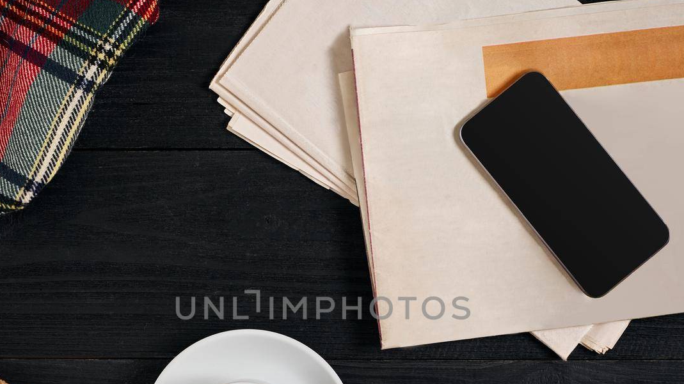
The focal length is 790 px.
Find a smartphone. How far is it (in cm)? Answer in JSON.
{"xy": [565, 183], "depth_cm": 51.6}
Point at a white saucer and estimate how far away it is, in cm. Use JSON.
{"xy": [200, 380], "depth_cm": 50.5}
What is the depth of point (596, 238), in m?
0.518
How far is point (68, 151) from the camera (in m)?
0.529
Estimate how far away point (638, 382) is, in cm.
54.2
